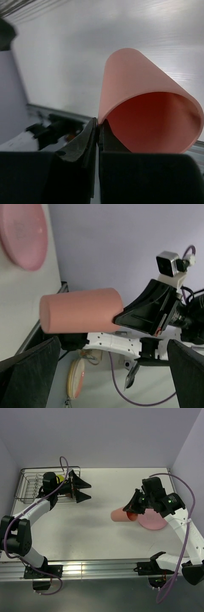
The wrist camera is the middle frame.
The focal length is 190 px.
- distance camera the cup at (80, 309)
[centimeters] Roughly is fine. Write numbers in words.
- Thirty-one centimetres
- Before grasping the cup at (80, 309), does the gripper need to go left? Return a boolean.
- True
